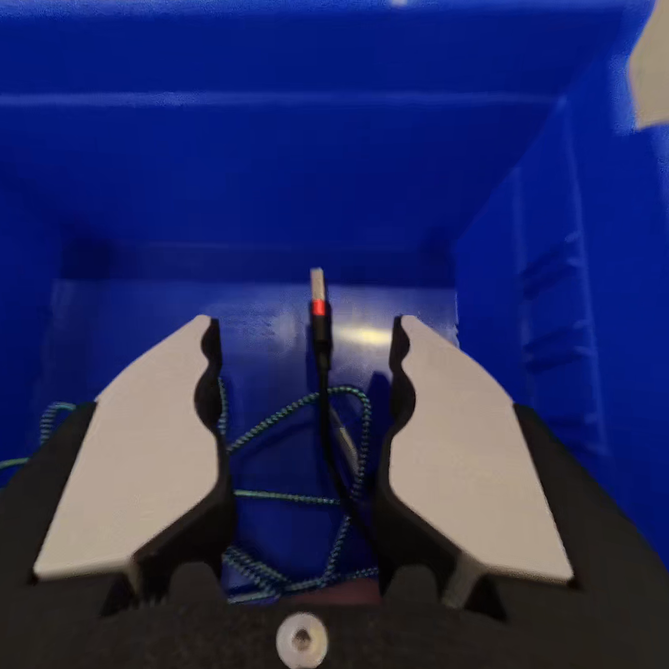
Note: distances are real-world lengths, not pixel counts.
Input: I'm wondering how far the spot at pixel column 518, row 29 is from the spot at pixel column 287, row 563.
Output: 182 millimeters
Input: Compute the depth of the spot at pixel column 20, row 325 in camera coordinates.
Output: 169 millimeters
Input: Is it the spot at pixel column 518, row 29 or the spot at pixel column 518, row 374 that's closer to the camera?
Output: The spot at pixel column 518, row 29
